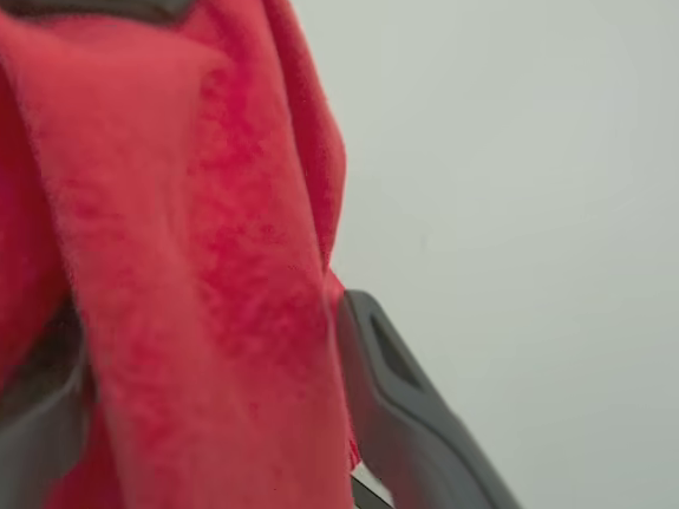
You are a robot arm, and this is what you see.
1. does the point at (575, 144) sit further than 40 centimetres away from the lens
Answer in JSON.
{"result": true}
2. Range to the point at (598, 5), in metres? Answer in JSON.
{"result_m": 0.516}
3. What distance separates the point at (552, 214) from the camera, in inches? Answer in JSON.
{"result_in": 22.2}
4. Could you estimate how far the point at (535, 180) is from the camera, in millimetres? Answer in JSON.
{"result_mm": 563}
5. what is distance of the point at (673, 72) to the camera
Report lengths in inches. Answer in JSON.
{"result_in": 19.8}
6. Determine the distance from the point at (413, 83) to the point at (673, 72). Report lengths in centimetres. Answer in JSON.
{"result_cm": 20.9}
